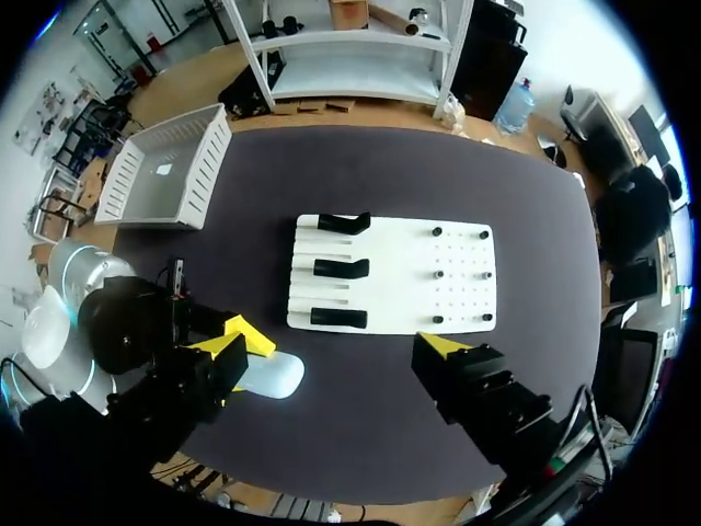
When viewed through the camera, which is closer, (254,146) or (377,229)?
(377,229)

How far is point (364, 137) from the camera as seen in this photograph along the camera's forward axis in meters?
0.36

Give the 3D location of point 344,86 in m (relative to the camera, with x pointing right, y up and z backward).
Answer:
(0.046, 1.067, -1.171)

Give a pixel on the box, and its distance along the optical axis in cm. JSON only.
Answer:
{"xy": [165, 164], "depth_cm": 40.1}

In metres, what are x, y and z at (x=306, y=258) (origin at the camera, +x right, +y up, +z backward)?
(-0.042, -0.003, -0.314)

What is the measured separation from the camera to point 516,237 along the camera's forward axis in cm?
30.1

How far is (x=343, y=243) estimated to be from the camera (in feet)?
1.03

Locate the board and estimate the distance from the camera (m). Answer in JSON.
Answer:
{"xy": [460, 279], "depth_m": 0.289}

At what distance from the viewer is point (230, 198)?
14.05 inches

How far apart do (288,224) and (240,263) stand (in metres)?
0.10

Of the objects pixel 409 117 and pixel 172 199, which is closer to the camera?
pixel 172 199

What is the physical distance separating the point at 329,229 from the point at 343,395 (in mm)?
226

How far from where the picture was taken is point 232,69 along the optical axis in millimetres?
1599

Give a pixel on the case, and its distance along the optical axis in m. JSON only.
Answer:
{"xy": [275, 376], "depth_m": 0.142}

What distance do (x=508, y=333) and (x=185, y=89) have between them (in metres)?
3.04

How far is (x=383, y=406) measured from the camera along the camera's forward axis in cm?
26.5

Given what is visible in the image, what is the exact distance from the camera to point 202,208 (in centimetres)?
34.0

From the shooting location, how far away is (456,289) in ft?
0.94

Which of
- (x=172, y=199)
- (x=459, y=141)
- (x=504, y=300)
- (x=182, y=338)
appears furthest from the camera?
(x=172, y=199)

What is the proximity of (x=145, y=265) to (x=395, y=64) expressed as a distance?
1837 mm
